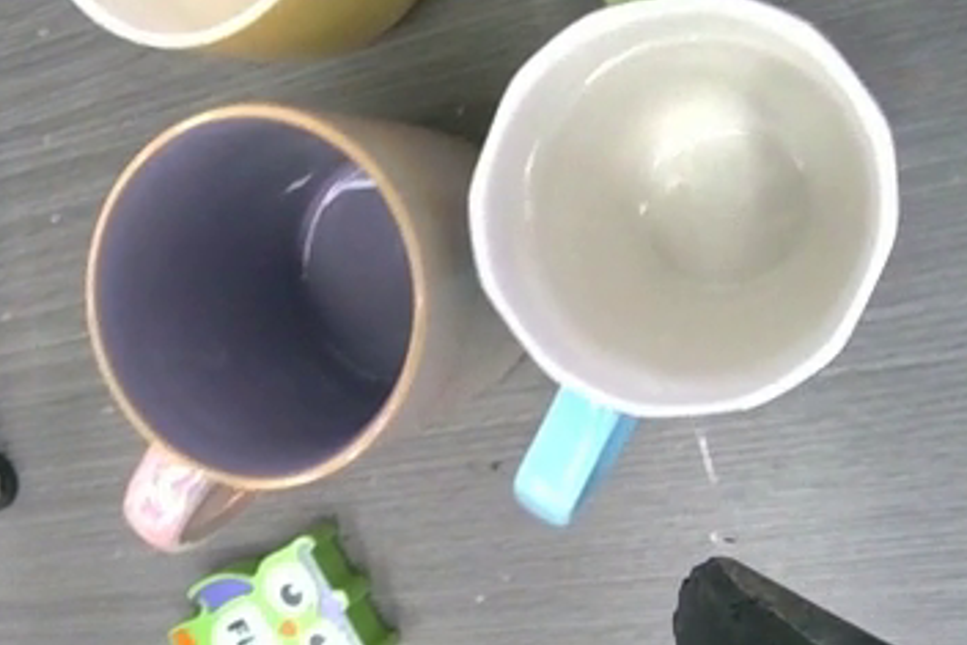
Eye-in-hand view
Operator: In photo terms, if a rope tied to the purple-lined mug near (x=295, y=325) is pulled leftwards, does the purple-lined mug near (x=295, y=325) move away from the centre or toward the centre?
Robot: away from the centre
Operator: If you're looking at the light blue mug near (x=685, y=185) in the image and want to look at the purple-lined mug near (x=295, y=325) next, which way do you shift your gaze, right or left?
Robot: left
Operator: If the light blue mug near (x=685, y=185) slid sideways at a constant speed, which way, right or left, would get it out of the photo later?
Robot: left
